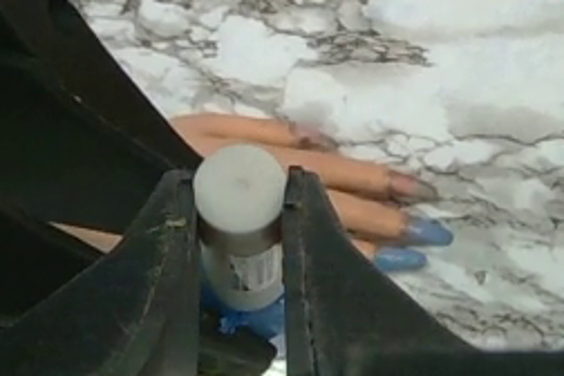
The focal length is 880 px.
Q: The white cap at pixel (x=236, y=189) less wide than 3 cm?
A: yes
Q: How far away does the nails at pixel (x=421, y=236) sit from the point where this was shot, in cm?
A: around 41.0 cm
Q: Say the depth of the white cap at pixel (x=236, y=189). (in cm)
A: around 14.1 cm
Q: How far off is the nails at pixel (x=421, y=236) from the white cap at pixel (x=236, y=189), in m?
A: around 0.284 m
